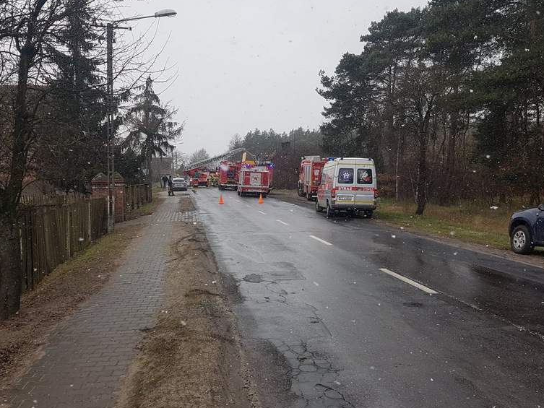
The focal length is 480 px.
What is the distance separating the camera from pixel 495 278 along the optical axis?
9300 mm

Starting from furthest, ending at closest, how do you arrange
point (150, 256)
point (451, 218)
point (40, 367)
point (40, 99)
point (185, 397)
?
point (451, 218) > point (150, 256) > point (40, 99) > point (40, 367) > point (185, 397)

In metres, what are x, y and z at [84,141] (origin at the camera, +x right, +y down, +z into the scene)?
(-4.13, -1.38, 10.73)

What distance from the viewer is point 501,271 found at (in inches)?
393

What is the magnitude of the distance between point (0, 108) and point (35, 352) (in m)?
3.26

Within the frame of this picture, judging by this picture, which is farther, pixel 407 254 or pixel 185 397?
pixel 407 254

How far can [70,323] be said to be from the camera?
625 cm

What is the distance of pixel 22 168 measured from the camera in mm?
6659

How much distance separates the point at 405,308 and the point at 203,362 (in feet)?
11.6

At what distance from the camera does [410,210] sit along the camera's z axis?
89.3 feet

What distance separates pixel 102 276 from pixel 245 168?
118ft

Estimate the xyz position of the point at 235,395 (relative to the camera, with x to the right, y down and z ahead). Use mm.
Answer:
(-318, 1690, 4230)

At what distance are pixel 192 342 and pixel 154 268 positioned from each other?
16.3 feet

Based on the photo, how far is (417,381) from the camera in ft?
14.7

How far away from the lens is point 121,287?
8319 millimetres

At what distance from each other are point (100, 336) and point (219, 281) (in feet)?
11.6

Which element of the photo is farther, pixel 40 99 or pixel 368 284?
pixel 368 284

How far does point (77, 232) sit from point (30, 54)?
783 cm

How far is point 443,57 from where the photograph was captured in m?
29.1

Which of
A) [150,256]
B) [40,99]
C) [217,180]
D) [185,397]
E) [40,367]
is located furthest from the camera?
[217,180]

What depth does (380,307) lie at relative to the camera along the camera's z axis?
23.4ft

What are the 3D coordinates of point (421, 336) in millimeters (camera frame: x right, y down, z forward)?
(1801, 1601, 5769)

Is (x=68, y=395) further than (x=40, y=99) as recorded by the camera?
No
